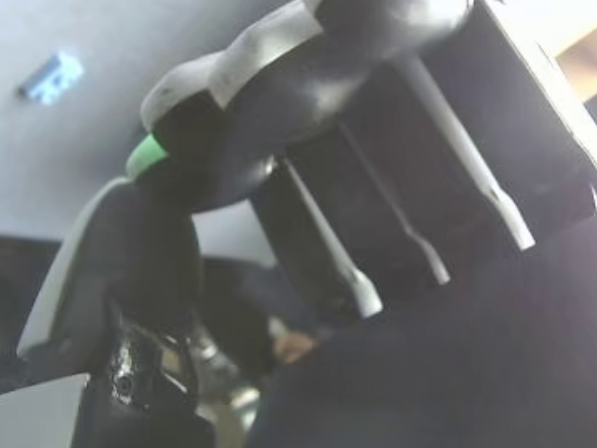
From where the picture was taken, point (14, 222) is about 483 millimetres away.
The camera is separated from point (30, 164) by 429 millimetres.
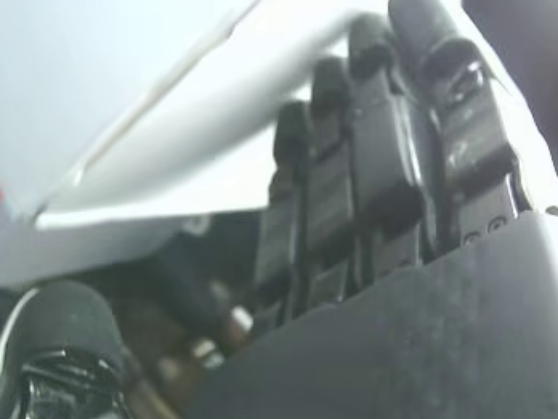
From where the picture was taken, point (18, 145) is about 136 millimetres away.
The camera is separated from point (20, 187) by 137 millimetres.
